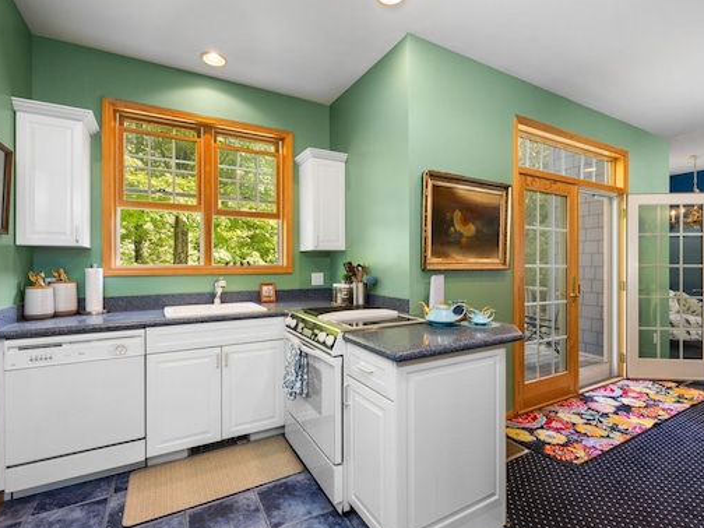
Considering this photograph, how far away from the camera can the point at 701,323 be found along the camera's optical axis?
3784mm

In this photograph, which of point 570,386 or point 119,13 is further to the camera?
point 570,386

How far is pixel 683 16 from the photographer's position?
2.11m

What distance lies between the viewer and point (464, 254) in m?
2.57

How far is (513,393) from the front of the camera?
2828 mm

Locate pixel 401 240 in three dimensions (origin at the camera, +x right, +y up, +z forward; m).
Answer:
(0.36, 0.16, 2.44)

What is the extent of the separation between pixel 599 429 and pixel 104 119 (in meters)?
4.45

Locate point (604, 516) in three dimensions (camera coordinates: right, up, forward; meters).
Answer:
(1.30, -1.30, 1.74)

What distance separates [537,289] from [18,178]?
3.86 metres

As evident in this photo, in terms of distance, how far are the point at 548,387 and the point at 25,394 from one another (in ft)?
12.3

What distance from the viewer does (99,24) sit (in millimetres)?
2334

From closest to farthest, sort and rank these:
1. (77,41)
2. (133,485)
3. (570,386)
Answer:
(133,485), (77,41), (570,386)

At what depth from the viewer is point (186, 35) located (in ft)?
7.98

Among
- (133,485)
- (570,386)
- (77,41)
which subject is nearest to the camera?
(133,485)

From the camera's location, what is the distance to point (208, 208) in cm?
302

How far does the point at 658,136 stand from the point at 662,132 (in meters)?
0.13

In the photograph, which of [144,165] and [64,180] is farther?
[144,165]

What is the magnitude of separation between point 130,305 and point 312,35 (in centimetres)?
238

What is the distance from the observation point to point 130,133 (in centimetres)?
280

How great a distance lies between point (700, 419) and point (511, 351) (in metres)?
1.68

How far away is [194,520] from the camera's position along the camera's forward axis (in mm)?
1799

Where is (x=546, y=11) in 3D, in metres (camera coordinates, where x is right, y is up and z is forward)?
(1.21, 1.57, 2.10)
